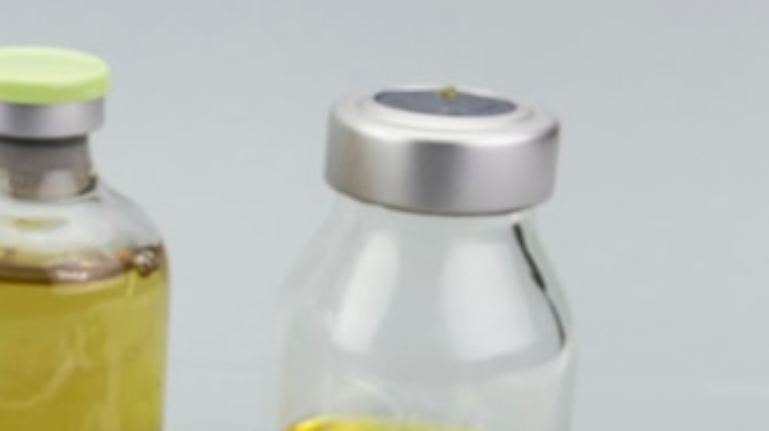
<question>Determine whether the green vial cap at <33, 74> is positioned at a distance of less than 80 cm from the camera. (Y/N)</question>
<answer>Y.</answer>
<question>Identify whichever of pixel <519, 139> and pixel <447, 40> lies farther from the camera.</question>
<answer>Pixel <447, 40>.</answer>
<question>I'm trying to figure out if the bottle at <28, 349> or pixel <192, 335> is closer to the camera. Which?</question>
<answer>The bottle at <28, 349>.</answer>
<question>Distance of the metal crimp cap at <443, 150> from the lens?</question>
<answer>Around 48.8 cm.</answer>
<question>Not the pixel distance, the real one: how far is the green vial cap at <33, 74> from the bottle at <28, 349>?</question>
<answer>Around 4.1 cm.</answer>
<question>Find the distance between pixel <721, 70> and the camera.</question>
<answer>Around 62.7 cm.</answer>
